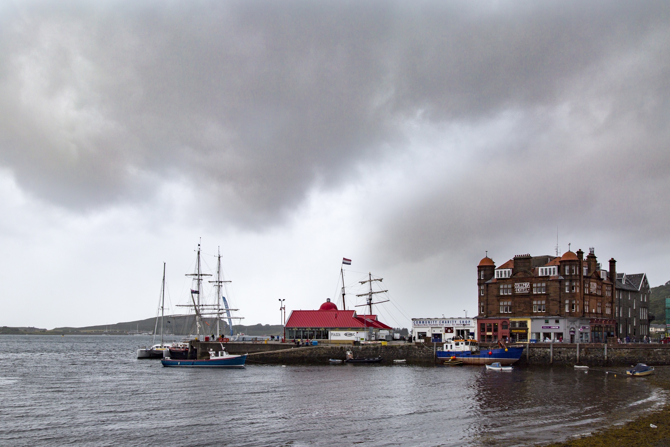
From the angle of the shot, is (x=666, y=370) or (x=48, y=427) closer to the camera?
(x=48, y=427)

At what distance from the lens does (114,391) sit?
5831 centimetres

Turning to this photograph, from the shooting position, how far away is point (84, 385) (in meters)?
64.1

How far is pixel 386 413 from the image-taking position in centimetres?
4300

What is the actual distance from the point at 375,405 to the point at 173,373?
41.6m

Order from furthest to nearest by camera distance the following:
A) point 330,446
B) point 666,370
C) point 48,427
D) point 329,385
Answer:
point 666,370, point 329,385, point 48,427, point 330,446

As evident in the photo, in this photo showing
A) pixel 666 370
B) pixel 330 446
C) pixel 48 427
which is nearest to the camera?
pixel 330 446

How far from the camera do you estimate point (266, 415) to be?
42719 mm

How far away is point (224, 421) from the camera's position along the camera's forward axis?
40312mm

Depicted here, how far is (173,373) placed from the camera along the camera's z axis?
77250 millimetres

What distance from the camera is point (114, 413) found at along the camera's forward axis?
44625mm

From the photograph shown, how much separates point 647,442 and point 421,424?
14.1m

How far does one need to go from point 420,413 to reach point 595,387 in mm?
23932

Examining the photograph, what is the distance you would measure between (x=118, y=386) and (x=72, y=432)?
26.4 metres

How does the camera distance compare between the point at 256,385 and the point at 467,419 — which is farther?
the point at 256,385

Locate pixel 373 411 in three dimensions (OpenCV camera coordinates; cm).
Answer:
(312, 1508, 4419)

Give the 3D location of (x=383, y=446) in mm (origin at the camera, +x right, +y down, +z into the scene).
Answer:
(2848, 13127, 32438)

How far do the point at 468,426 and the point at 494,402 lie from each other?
34.7 ft

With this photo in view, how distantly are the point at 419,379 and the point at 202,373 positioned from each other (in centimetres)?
3105

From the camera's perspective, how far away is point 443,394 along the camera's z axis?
173 feet

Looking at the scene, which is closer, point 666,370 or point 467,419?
point 467,419

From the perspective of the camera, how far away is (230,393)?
54969mm

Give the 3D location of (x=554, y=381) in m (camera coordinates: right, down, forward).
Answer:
(24.65, 17.68, 61.78)
